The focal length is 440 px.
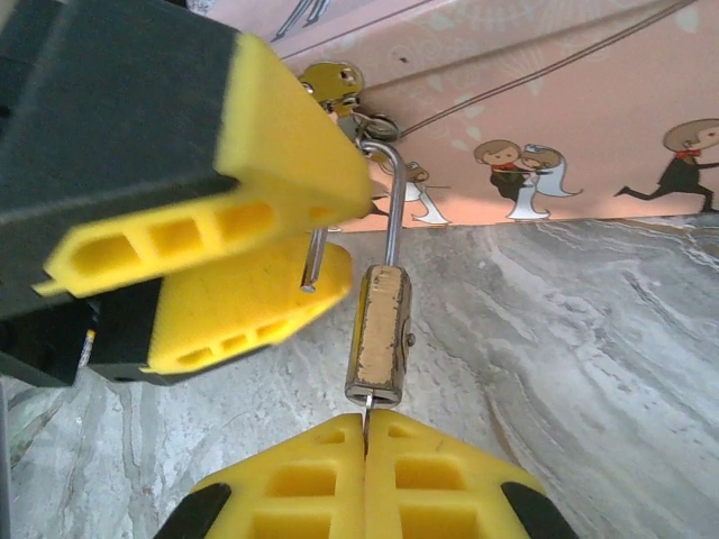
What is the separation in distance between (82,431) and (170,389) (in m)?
0.065

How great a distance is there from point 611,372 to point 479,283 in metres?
0.050

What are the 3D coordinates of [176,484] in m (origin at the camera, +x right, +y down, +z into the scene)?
(-0.074, 0.087, 0.175)

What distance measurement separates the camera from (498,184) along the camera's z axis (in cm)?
14.2

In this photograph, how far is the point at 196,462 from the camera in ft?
0.578

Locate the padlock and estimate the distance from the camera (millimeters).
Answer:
(380, 326), 102 millimeters

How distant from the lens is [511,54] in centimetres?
10.1

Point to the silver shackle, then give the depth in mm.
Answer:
(396, 204), 122 mm

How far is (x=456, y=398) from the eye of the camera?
0.135 metres

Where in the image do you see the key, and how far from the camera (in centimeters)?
(365, 423), 8.5 centimeters

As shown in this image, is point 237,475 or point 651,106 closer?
point 237,475

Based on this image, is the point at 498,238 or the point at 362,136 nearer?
the point at 362,136

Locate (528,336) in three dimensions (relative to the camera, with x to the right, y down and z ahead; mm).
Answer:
(51, 21, 134)

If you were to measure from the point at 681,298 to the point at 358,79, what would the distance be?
106 millimetres

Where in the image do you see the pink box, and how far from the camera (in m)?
(539, 101), 0.110 m

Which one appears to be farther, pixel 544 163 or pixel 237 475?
pixel 544 163

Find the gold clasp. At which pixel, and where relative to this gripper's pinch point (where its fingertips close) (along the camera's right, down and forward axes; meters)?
(333, 81), offset (-0.009, -0.089, 0.030)

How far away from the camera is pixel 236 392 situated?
0.611 ft

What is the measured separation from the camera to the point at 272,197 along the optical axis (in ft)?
0.213

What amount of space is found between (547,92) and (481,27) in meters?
0.024

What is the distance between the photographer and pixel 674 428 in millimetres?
104

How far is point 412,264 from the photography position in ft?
0.571
